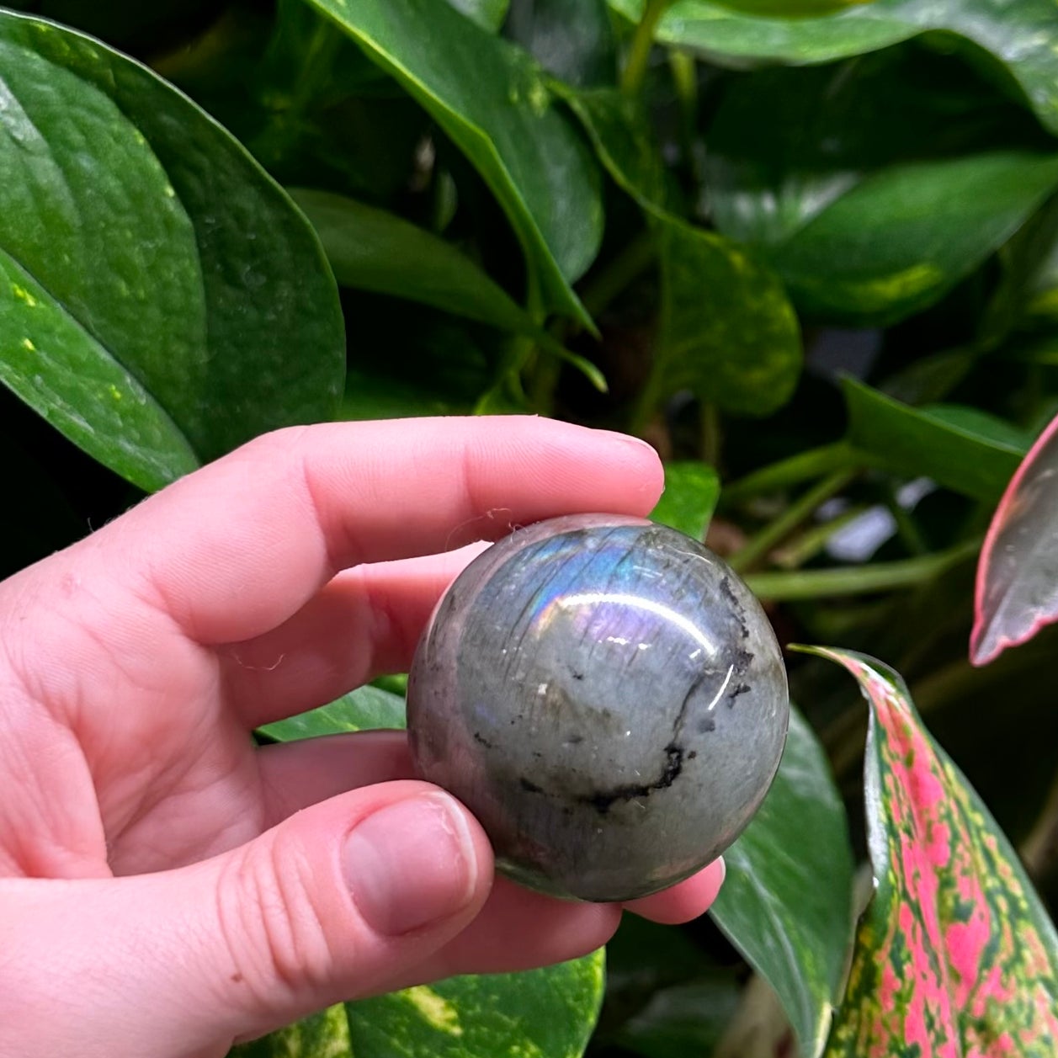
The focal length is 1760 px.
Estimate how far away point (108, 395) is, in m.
0.24
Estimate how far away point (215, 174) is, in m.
0.25
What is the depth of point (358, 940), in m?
0.21
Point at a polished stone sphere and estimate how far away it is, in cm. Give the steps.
Pixel: (599, 705)
Edges: (513, 534), (688, 874)
Span in pixels = sqrt((688 - 513)**2 + (874 - 534)**2) = 382 px
Physical span ~ 4.5 cm
Distance from the camera = focal length * physical span / span in pixels = 1760 * 4.5 / 382 = 20.7 cm
